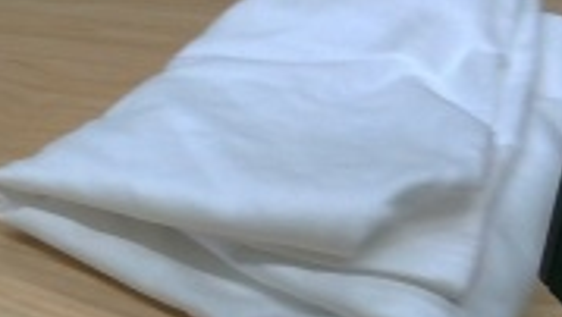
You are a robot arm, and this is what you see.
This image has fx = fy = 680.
**Question:** Straight-line distance, the surface at x=277, y=302 to the surface at x=183, y=89, in millimetres? Just the number.
**Answer:** 100

**Question:** Straight-line distance, the surface at x=557, y=139 to the surface at x=513, y=23, in millimetres? Just the number.
**Answer:** 62

**Question:** Straight-line distance, the surface at x=255, y=48 to the surface at x=124, y=312, in millimetres? Just the number.
**Answer:** 141

**Question:** Is the surface at x=557, y=139 farther from the camera than the surface at x=255, y=48?
**Answer:** no

